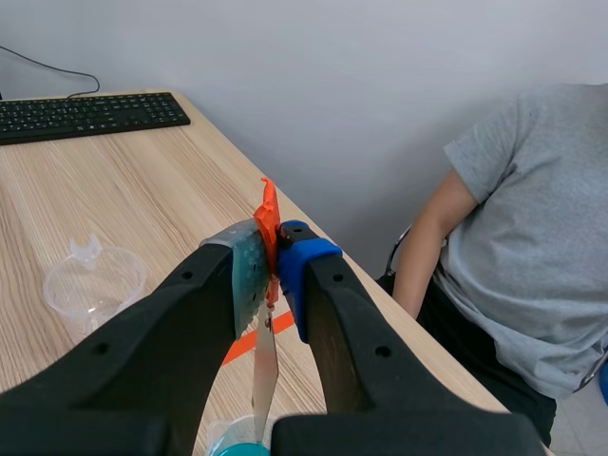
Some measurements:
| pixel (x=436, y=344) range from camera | 54.2 cm |
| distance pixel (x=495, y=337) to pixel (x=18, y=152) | 90.6 cm |
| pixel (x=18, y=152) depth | 60.4 cm |
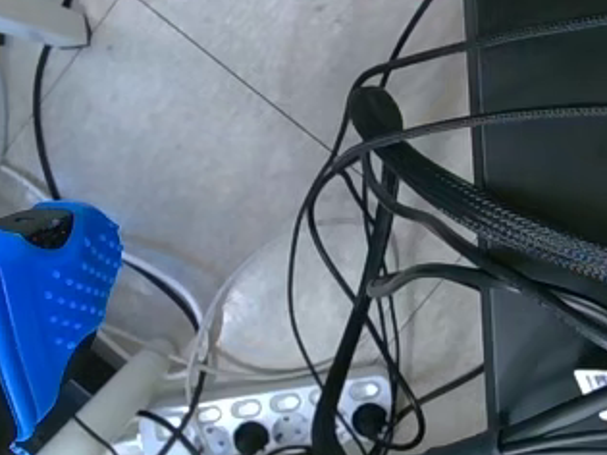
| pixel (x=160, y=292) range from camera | 85.7 cm |
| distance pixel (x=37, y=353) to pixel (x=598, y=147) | 25.8 cm |
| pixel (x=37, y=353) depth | 9.8 cm |
